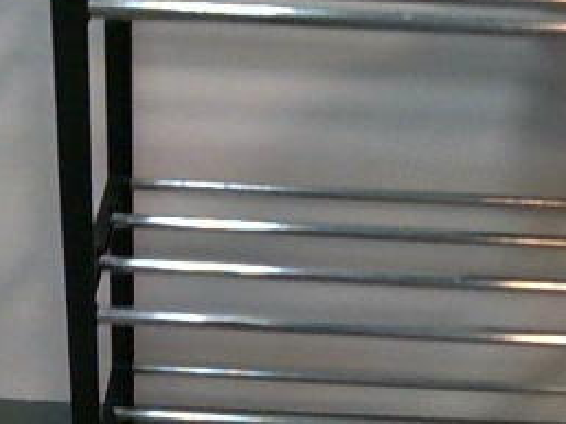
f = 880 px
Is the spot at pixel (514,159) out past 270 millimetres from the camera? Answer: yep
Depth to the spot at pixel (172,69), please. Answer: The camera's distance to the spot at pixel (172,69) comes out to 572 millimetres.
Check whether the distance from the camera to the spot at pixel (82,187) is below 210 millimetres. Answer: nope
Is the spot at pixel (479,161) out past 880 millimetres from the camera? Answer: nope
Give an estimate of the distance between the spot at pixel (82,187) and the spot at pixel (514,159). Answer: The vector from the spot at pixel (82,187) to the spot at pixel (514,159) has a length of 320 millimetres.
